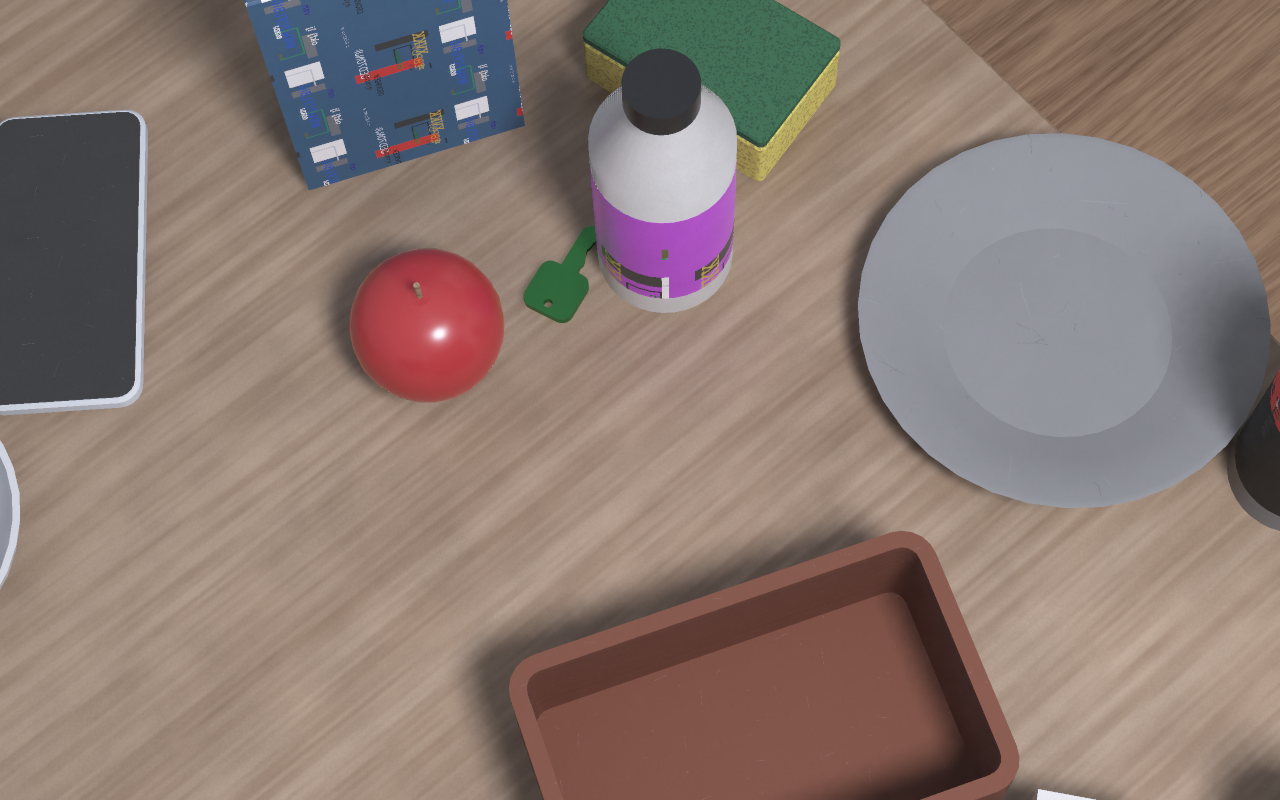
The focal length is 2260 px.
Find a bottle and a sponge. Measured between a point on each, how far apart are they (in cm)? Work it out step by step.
Bottle: at (663, 184), depth ≈ 87.0 cm
Sponge: at (731, 58), depth ≈ 97.2 cm
Offset across the image ≈ 7.1 cm
Depth offset = 97.2 - 87.0 = 10.2 cm
Distance = sqrt(offset across the image^2 + depth offset^2) = sqrt(7.1^2 + 10.2^2) = 12.4 cm
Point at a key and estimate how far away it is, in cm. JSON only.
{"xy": [561, 282], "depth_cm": 97.2}
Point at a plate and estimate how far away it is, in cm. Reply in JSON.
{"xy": [1064, 320], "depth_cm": 96.0}
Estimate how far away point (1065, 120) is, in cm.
177.2
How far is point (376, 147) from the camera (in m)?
0.979
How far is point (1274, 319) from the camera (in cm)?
170.5
